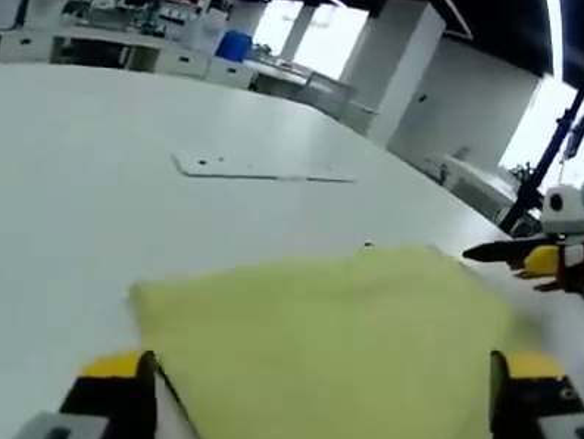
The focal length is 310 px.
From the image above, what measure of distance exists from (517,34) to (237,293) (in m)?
5.07

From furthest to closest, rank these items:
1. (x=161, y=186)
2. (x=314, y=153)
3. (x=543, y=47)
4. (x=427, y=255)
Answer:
(x=543, y=47), (x=314, y=153), (x=427, y=255), (x=161, y=186)

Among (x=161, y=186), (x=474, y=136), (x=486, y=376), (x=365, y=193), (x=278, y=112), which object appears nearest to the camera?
(x=486, y=376)

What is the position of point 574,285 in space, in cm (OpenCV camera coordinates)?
(34.1, 8.0, 25.3)

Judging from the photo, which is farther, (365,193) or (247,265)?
(365,193)

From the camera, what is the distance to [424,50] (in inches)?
156.95

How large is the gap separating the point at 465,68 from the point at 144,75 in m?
5.37

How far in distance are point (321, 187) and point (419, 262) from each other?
174 mm

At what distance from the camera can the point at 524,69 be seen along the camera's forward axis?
351.8 cm

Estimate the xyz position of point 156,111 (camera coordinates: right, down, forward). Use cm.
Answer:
(-23.2, -18.2, 46.9)

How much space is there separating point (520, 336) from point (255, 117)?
635mm

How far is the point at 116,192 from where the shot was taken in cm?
24.3

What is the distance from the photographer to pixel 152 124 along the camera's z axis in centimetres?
41.1

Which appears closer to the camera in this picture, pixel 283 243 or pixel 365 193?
pixel 283 243

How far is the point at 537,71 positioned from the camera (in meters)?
3.35

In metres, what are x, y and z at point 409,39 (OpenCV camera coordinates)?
(1.642, -2.626, 3.700)

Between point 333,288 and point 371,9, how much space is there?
20.992ft

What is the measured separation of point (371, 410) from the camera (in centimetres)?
14.7

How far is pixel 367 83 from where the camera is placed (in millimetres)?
4281

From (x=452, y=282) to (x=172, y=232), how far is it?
0.968ft

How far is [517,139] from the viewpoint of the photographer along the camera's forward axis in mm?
3786

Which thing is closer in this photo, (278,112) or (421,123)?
(278,112)

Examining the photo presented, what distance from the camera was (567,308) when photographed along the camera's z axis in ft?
1.33
